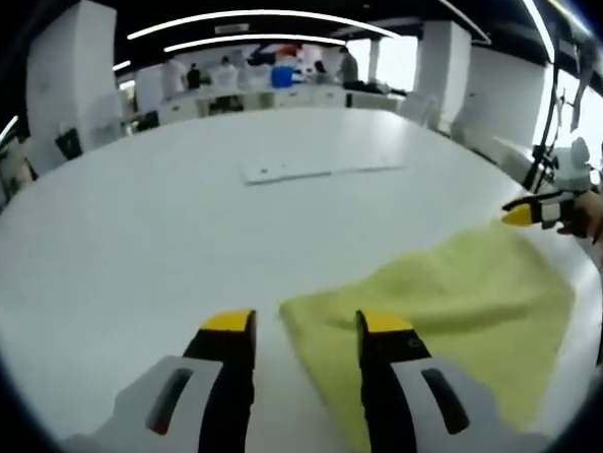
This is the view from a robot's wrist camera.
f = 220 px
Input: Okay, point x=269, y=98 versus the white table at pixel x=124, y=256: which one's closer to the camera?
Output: the white table at pixel x=124, y=256
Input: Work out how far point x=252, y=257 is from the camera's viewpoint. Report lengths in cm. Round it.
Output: 19 centimeters
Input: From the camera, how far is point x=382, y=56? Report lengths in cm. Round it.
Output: 420 centimeters
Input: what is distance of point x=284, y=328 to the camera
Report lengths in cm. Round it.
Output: 14 centimeters
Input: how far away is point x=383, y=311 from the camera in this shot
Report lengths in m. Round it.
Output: 0.15 meters
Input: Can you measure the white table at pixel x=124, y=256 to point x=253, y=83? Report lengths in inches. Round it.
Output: 88 inches
